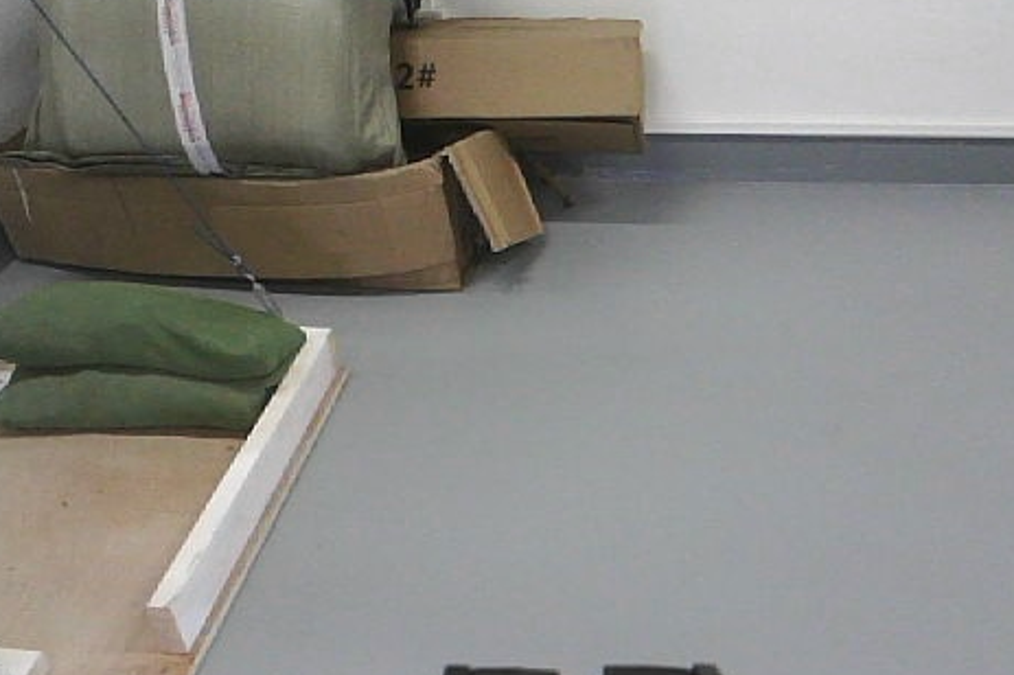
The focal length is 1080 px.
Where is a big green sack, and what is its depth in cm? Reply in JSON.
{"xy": [71, 323], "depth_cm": 164.7}
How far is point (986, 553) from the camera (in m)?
1.465
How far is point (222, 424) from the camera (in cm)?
167.0
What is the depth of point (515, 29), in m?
2.206
